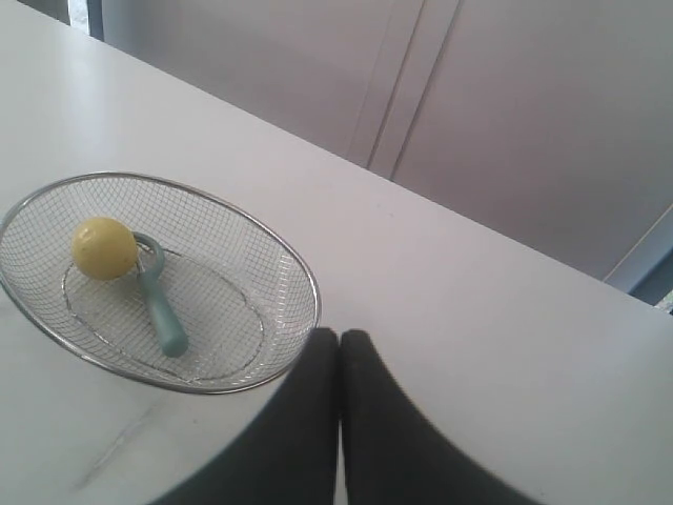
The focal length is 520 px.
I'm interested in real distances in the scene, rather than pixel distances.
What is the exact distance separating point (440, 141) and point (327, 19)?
0.369 metres

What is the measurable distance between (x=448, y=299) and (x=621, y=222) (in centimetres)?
70.1

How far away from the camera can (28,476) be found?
15.42 inches

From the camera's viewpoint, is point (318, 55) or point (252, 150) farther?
point (318, 55)

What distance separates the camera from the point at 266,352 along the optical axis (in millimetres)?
500

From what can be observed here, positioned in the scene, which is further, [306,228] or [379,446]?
[306,228]

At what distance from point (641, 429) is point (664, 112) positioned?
65.3cm

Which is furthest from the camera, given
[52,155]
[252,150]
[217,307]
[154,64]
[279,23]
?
[154,64]

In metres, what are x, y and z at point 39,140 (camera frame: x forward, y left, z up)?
(0.658, 0.372, 0.113)

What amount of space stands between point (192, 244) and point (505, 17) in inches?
29.68

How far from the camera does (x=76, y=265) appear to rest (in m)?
0.491

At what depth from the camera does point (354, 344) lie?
107 mm

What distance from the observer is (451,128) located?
1.171m

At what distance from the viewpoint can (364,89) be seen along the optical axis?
120.4 centimetres

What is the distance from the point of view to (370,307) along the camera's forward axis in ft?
1.916

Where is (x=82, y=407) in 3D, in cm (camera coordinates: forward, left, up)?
(43.7, 21.1, -14.8)

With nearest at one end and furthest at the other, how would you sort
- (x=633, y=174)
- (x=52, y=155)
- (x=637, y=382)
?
(x=637, y=382) < (x=52, y=155) < (x=633, y=174)

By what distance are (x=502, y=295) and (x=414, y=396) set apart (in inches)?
7.92

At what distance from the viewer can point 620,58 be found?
939 millimetres

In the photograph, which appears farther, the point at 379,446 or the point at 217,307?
the point at 217,307

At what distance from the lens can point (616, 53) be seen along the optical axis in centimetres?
93.8

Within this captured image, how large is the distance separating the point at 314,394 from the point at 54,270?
506mm

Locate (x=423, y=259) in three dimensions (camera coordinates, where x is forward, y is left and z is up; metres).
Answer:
(0.661, -0.112, -0.037)
